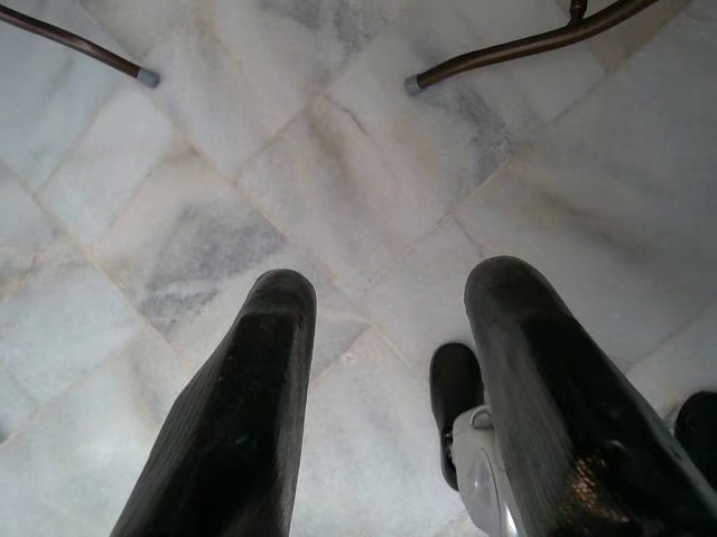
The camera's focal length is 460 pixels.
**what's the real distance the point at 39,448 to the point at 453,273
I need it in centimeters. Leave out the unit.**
69.5

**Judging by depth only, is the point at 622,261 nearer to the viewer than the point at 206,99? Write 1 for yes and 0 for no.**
1

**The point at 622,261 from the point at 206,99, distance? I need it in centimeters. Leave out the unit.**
66.7

